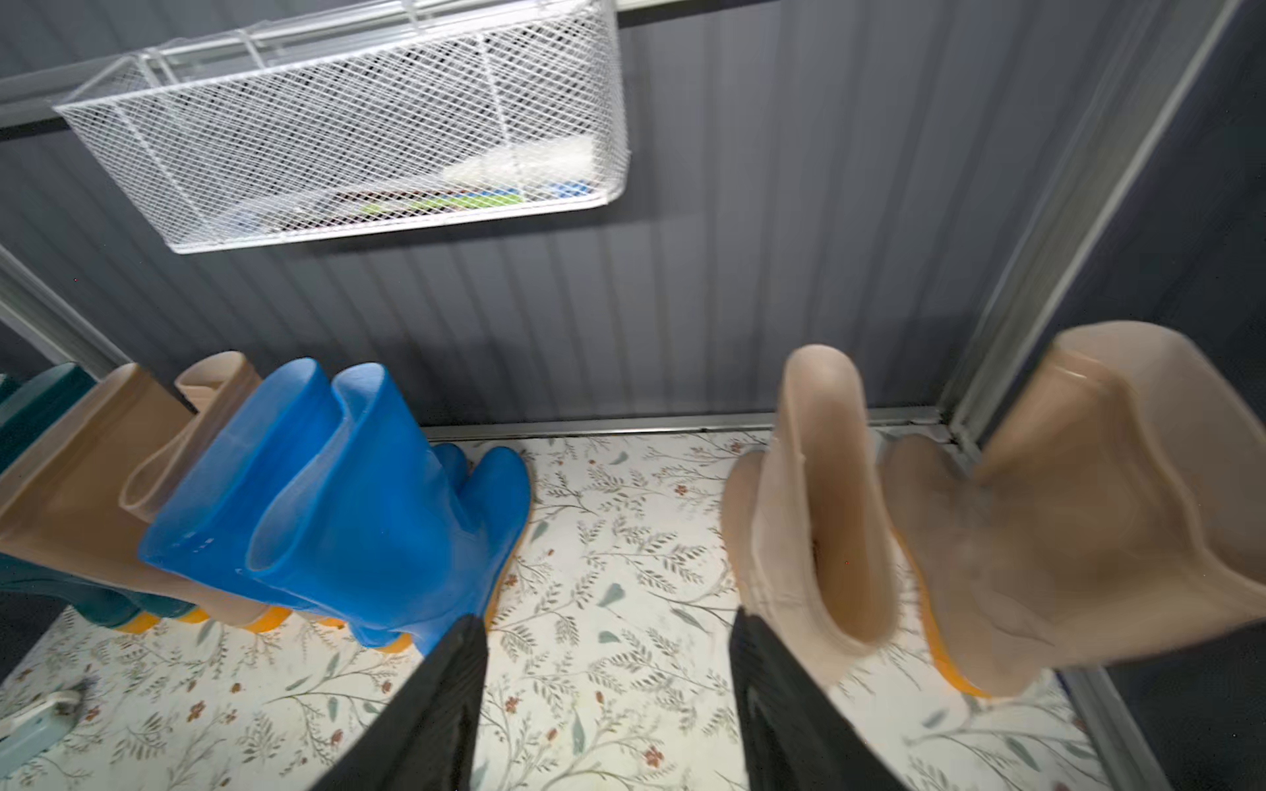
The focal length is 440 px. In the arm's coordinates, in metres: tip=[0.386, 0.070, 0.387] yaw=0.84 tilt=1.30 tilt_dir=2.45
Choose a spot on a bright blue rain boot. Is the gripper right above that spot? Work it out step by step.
Bright blue rain boot: at (389, 548)
Going straight down, the gripper lands: below the picture
Error right in the picture ~ -0.191 m
Error up in the picture ~ 0.129 m
Picture right, in the arm's axes = (cos(yaw), sin(yaw)) = (cos(0.84), sin(0.84)) = (0.667, 0.745)
Picture up, in the arm's axes = (-sin(yaw), cos(yaw)) = (-0.745, 0.667)
Move = error right * picture right + error up * picture up = -0.191 * (0.667, 0.745) + 0.129 * (-0.745, 0.667) = (-0.224, -0.056) m
New position = tip + move = (0.386, 0.070) + (-0.224, -0.056) = (0.162, 0.014) m
Distance to move = sqrt((-0.224)**2 + (-0.056)**2) = 0.231 m
Lined up (within 0.02 m)? 0.231 >= 0.02, so no
